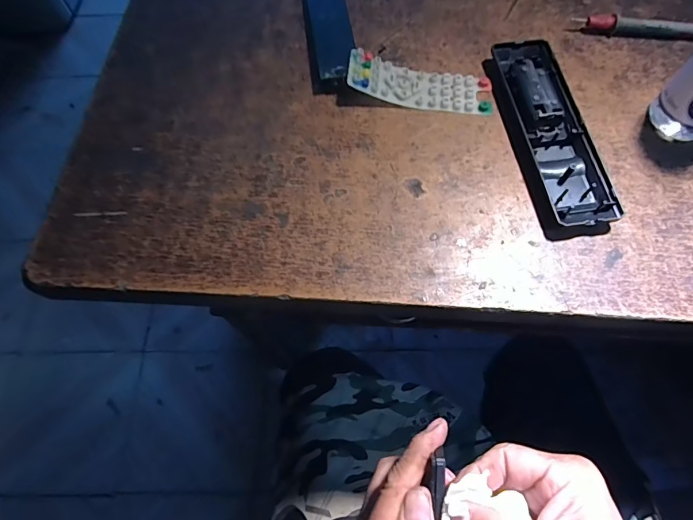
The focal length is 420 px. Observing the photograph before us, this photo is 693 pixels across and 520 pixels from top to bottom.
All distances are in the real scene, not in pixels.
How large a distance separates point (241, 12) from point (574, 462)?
0.37 m

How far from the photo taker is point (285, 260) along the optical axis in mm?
233

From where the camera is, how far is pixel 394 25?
0.30 meters

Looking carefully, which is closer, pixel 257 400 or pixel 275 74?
pixel 275 74

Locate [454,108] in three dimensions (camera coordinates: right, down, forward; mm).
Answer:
(71, -100, 270)

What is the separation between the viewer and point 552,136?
0.825ft

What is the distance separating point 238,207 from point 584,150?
0.21 metres

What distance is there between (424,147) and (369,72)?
0.06 m

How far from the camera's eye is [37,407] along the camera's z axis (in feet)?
3.08

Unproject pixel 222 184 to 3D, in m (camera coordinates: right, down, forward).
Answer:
(-0.072, -0.044, 0.253)

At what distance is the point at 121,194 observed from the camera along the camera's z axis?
0.823 feet

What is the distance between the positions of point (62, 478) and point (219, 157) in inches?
37.25

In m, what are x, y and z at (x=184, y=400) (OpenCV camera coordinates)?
(-0.349, 0.303, 0.938)

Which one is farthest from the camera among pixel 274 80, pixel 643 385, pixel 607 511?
pixel 643 385

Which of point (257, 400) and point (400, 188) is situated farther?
point (257, 400)

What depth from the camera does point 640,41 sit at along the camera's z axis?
293 mm

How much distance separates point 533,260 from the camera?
0.750ft

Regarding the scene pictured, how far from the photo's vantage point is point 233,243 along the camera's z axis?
238 millimetres

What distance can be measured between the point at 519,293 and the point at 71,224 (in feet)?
0.82

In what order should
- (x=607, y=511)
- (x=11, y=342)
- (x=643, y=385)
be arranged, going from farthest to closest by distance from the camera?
(x=11, y=342), (x=643, y=385), (x=607, y=511)

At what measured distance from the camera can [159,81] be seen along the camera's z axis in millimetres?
284

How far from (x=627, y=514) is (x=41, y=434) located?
1.06 m

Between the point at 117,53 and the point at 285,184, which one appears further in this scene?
the point at 117,53
